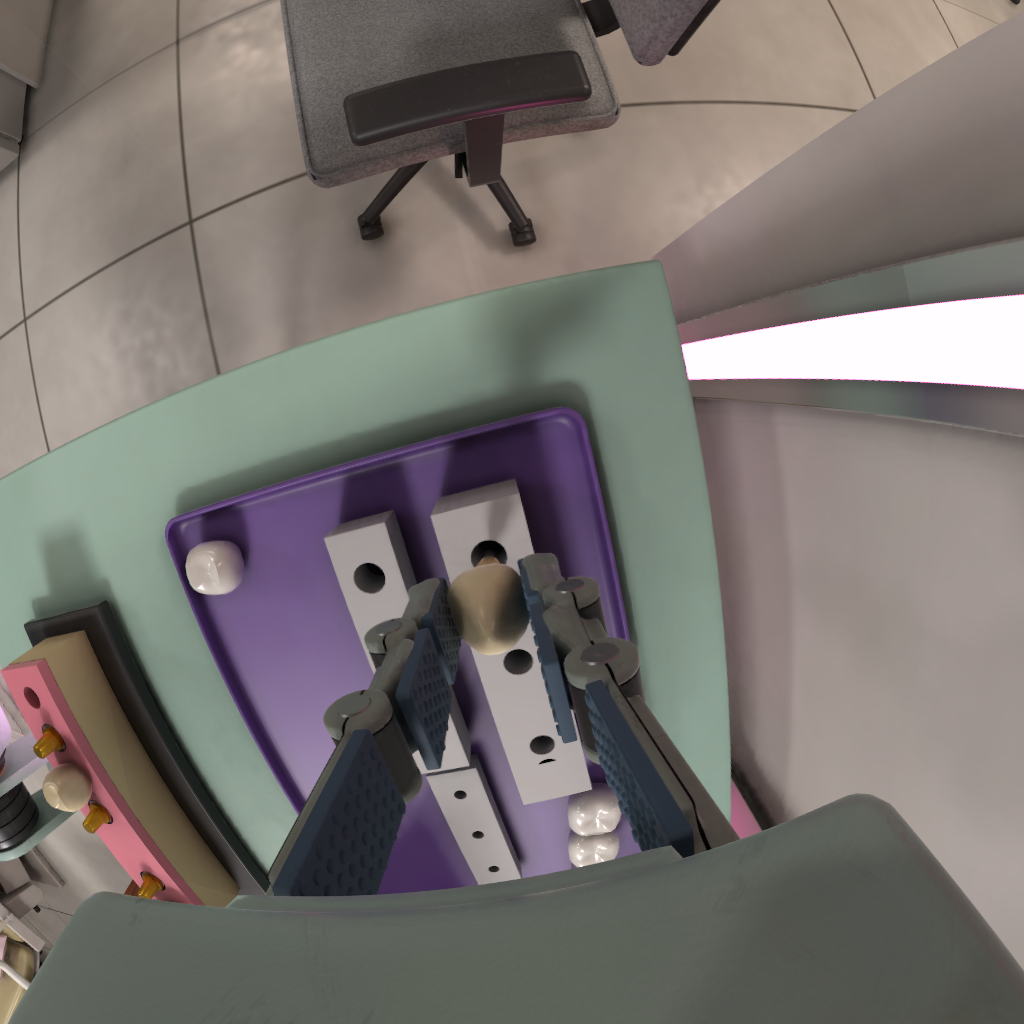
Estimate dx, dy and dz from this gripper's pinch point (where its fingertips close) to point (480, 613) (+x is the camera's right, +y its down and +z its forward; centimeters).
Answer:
(-0.2, -0.5, -0.6)

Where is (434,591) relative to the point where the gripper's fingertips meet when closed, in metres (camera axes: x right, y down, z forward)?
(-0.018, -0.010, 0.005)

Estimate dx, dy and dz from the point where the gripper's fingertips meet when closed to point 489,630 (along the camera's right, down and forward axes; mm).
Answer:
(0, 0, -9)

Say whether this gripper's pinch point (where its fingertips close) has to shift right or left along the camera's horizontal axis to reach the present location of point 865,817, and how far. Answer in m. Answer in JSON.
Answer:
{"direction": "right", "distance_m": 0.038}

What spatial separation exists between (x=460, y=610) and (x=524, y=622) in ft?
0.073

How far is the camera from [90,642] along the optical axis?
0.268m

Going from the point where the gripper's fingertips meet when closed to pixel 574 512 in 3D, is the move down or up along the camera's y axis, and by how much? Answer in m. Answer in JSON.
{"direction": "up", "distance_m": 0.035}

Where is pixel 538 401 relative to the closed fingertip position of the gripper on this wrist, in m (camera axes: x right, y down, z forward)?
(0.021, -0.091, 0.097)

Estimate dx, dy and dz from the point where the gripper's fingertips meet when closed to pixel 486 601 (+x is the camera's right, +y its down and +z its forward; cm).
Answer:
(-0.1, -0.8, -0.4)

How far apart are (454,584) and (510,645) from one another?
1.09 inches

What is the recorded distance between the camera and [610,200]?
1.002 meters

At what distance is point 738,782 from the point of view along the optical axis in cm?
52.4

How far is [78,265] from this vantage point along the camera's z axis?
95.1 centimetres

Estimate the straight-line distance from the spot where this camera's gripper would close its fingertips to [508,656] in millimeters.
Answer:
107

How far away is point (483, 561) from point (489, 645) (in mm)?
54

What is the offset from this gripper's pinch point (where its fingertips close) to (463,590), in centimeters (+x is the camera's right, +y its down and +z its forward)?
(-0.8, -1.0, 0.2)

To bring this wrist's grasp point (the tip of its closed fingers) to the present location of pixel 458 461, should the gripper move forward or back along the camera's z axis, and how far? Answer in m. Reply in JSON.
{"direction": "forward", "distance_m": 0.098}

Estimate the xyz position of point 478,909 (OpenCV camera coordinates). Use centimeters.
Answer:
(-0.3, 3.5, 3.8)

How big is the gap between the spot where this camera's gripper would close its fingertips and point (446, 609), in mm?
16

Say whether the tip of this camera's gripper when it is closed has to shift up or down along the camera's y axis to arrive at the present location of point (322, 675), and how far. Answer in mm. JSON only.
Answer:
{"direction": "down", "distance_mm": 61}
